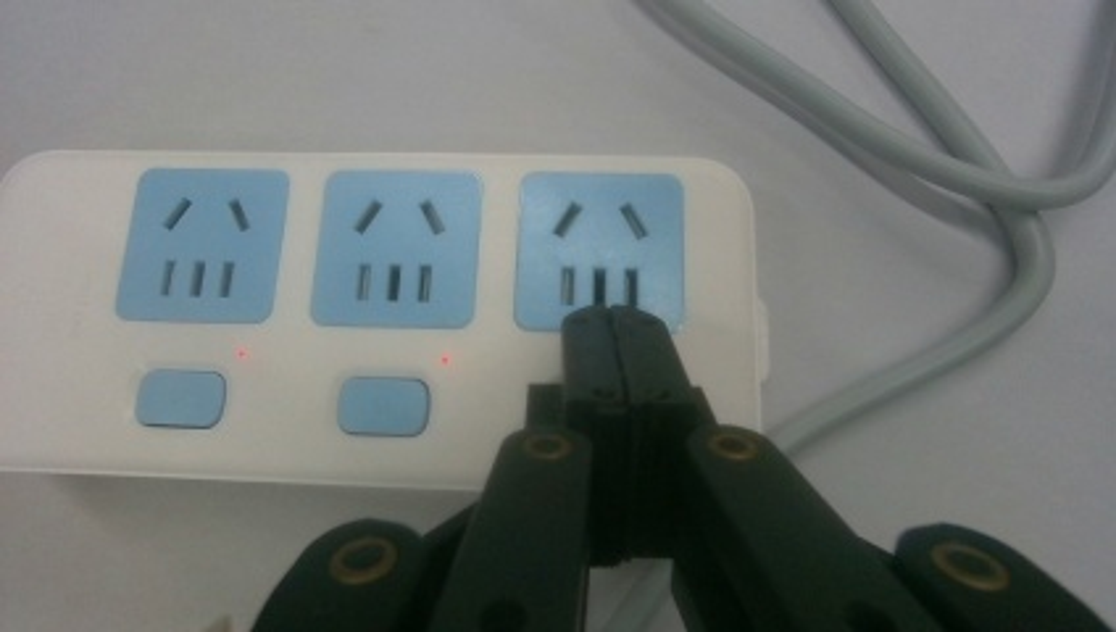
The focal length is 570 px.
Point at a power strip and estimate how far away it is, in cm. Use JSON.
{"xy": [280, 312], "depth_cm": 11.7}
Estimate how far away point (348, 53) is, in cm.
16.3
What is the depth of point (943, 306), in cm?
14.3
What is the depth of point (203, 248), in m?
0.121
